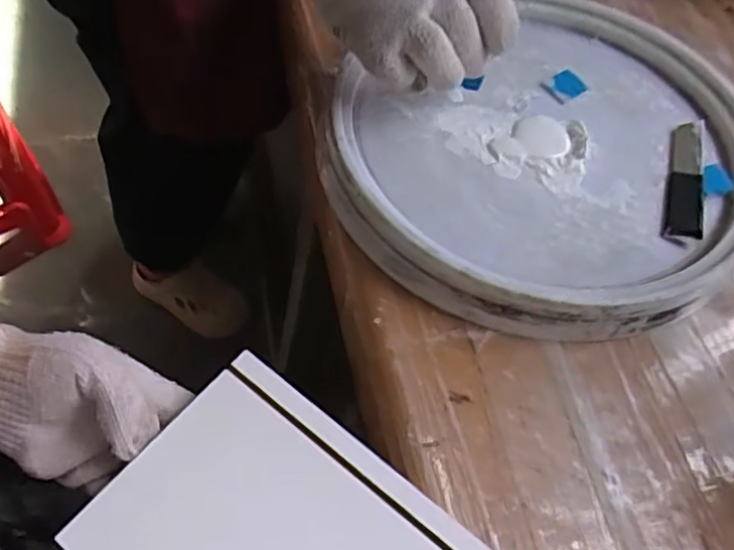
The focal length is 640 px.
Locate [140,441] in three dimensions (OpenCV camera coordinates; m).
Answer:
(-0.118, 0.087, 0.310)

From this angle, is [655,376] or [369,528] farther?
[655,376]

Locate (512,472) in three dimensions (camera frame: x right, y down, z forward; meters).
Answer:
(0.079, 0.113, 0.373)

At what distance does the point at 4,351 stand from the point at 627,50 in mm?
513

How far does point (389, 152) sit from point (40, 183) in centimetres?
101.3

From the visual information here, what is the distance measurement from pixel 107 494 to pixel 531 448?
239 millimetres

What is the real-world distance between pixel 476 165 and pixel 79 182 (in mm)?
1248

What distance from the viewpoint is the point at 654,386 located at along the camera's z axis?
0.427m

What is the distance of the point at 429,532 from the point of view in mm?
326

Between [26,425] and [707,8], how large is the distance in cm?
66.3

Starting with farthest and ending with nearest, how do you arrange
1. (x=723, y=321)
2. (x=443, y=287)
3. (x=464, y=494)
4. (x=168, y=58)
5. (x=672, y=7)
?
(x=168, y=58), (x=672, y=7), (x=723, y=321), (x=443, y=287), (x=464, y=494)

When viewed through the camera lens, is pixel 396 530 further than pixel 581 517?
No

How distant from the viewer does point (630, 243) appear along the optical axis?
462mm

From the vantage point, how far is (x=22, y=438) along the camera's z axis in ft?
0.990

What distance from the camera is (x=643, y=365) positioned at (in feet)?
1.422

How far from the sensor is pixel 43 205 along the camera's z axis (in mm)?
1216

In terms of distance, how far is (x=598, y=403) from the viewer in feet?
1.356

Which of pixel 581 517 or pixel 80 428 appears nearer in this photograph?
pixel 80 428

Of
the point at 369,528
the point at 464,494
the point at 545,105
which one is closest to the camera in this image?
the point at 369,528

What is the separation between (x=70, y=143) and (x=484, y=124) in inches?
49.21

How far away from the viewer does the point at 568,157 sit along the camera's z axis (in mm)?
491

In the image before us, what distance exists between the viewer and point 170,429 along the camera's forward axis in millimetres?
322

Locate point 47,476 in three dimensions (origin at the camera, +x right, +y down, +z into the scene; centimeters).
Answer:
(-17.4, 11.0, 31.3)
